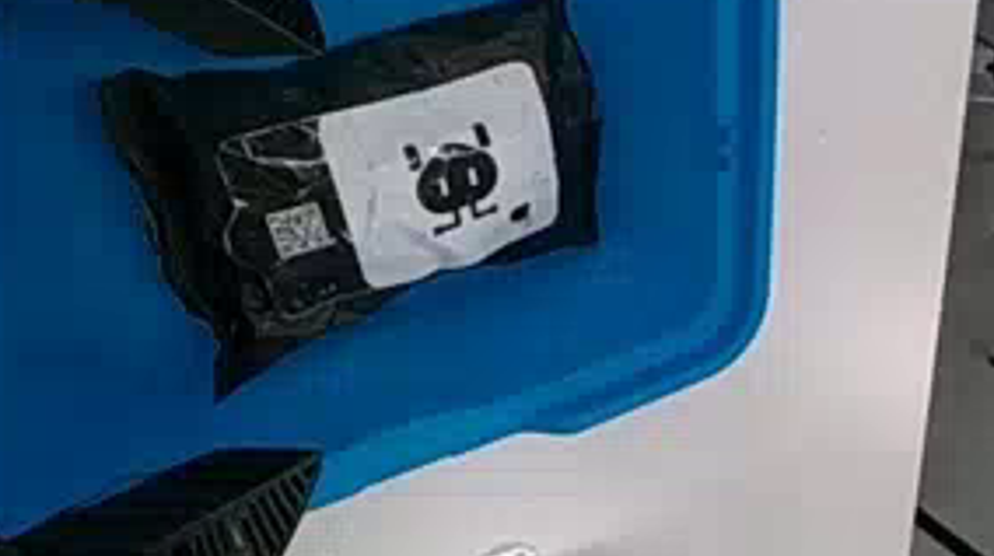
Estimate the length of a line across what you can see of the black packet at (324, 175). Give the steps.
Real span ~ 13.7 cm
Endpoints: (152, 243), (589, 73)
Apparent span = sqrt((589 - 152)**2 + (243 - 73)**2) = 469 px
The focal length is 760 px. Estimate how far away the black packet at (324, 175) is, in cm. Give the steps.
Depth = focal length * real span / apparent span = 760 * 13.7 / 469 = 22.2 cm
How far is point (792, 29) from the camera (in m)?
0.307
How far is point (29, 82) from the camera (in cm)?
18.7
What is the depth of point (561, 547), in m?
0.343
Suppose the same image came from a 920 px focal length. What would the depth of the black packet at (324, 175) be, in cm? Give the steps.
Depth = focal length * real span / apparent span = 920 * 13.7 / 469 = 26.9 cm
